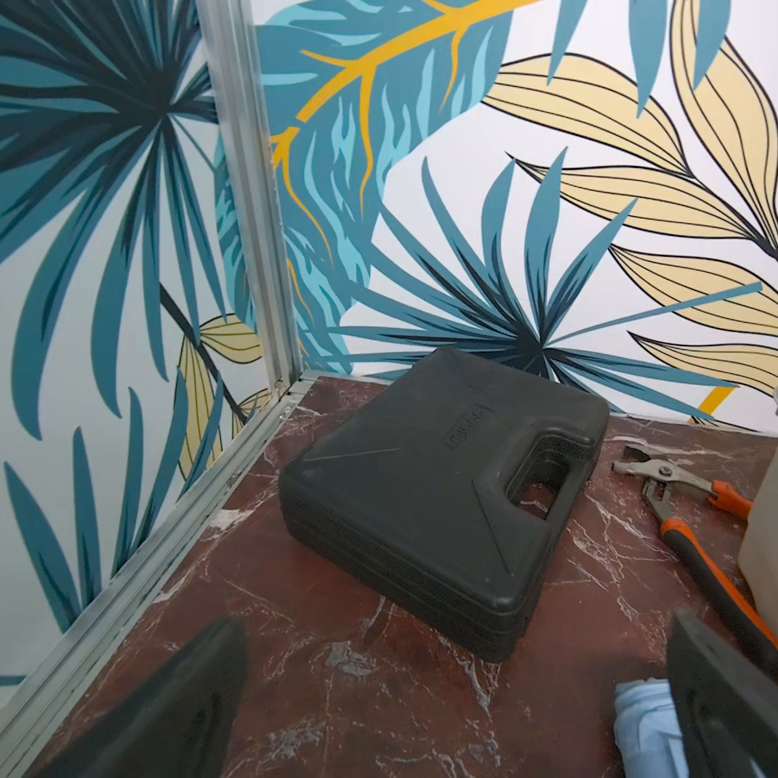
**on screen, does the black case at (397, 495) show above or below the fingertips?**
The black case at (397, 495) appears above the fingertips in the frame.

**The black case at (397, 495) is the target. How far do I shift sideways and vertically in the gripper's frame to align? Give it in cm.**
It's 3.6 centimeters to the left and 10.5 centimeters down.

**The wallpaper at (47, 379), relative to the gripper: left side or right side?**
The answer is left.

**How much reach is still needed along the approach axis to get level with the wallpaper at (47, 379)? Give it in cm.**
About 19.6 centimeters.

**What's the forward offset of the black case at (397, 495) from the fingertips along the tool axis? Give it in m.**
Approximately 0.168 meters.

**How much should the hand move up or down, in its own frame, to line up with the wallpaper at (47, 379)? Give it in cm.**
For the arm to point straight at the wallpaper at (47, 379), its up/down shift in the gripper's own frame is 3.7 centimeters down.

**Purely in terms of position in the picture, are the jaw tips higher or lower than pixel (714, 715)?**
The jaw tips are higher in the picture.

